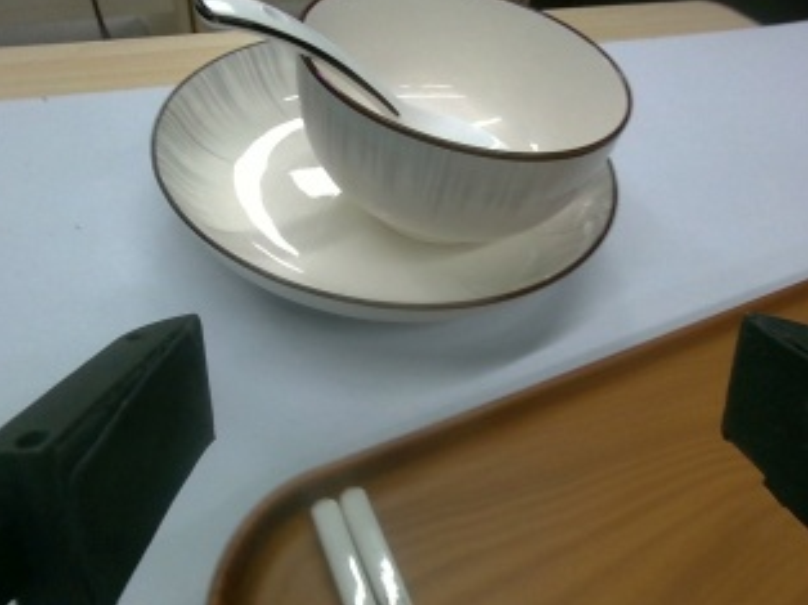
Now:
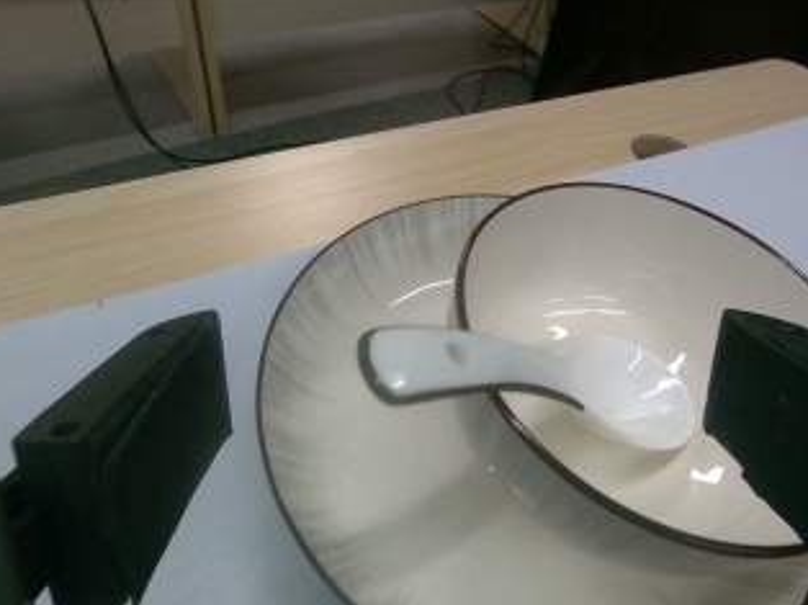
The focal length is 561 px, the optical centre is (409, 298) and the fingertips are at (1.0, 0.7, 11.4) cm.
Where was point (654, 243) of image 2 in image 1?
[483, 34]
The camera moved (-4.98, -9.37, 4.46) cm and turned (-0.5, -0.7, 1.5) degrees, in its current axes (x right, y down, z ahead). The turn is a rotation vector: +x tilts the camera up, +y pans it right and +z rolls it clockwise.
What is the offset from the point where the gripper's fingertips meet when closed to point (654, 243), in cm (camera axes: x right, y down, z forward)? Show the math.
Match in image 1: (483, 34)
Lens distortion: small
With the camera's turn undone = (483, 34) rotated by (0.5, 0.7, -1.5) degrees = (483, 26)
Disparity in y = 26 − 243 = -217 px
Pixels from centre = 26 − 298 = -272 px
Depth = (focal length × move down − pixels from centre × move ahead) / disparity = (561 × (-9.37) − (-272) × 4.46) / (-217) = (-5256.57 − (-1213.12)) / (-217) = -4043.45 / (-217) = 18.6 cm
Right of the camera = (x − centre x) × depth / focal length = (654 − 409) × 18.6 / 561 = 8.1 cm
Down from the camera = (y − centre y) × depth / focal length = (243 − 298) × 18.6 / 561 = -1.8 cm
From the fingertips = (right, down, depth) − fingertips = (8.1, -1.8, 18.6) − (1.0, 0.7, 11.4) = (7.1, -2.5, 7.2) cm
Between the fingers? no
